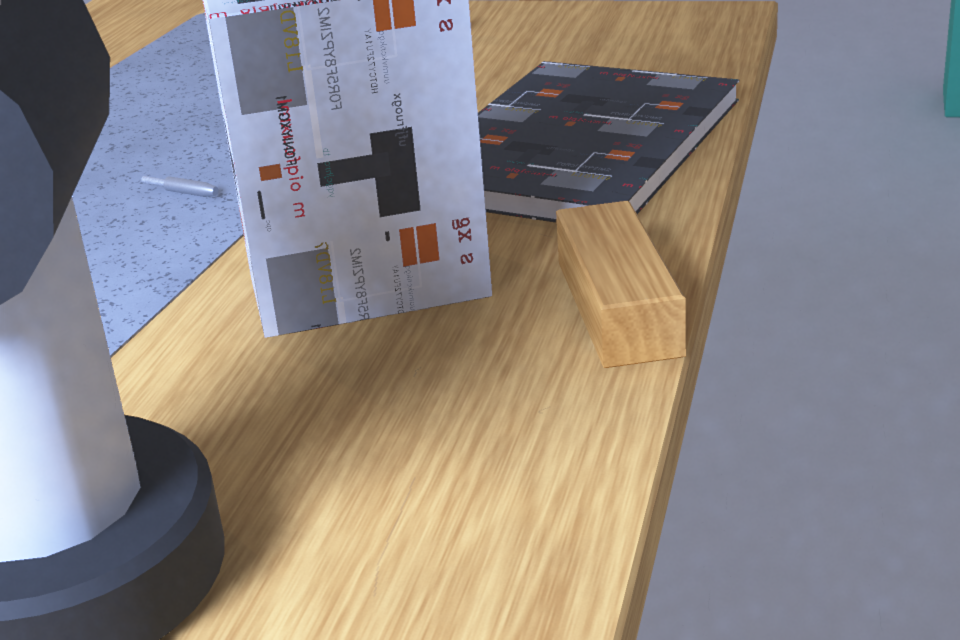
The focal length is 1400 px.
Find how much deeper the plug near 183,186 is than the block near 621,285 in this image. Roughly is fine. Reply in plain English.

18 cm.

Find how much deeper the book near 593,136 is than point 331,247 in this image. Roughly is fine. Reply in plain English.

16 cm.

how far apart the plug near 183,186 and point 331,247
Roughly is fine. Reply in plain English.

I'd say 18 cm.

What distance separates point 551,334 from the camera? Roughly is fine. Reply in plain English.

It's roughly 60 cm from the lens.

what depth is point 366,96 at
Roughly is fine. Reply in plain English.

Estimated at 58 cm.

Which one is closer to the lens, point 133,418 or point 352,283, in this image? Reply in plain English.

That's point 133,418.

